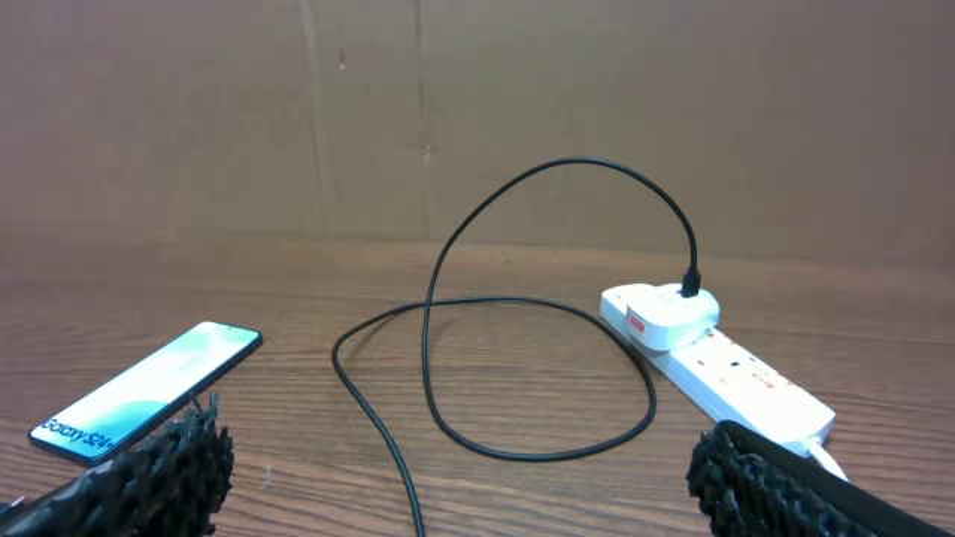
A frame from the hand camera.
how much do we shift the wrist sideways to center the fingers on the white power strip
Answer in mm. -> Right 180mm
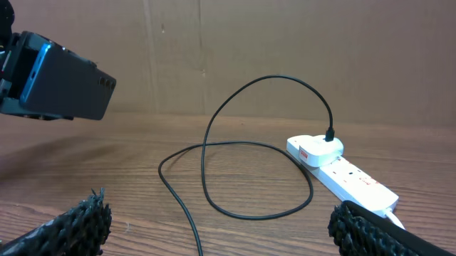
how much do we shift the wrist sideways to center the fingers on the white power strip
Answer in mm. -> Right 181mm
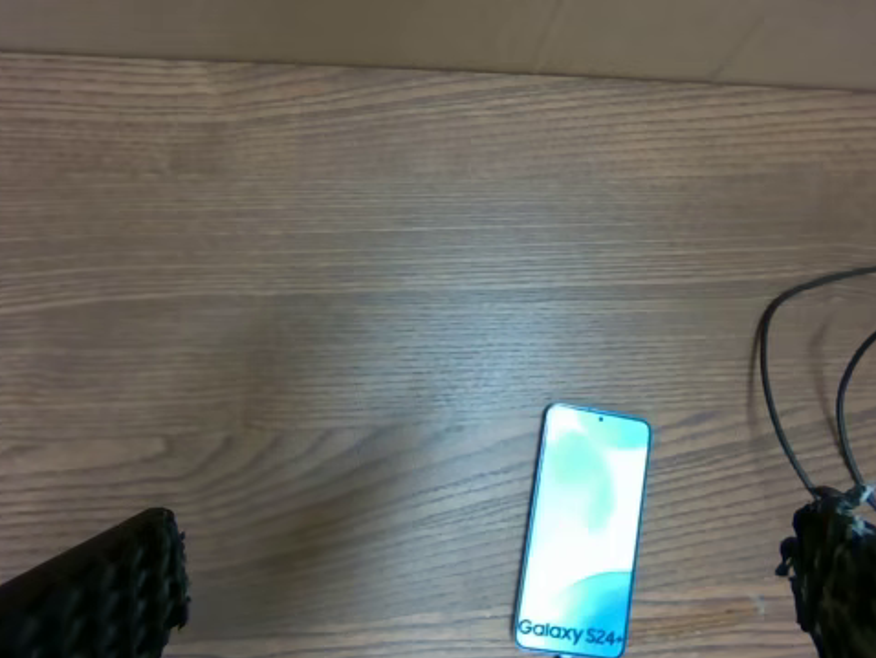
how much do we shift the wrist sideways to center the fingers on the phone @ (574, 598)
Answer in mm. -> Right 66mm
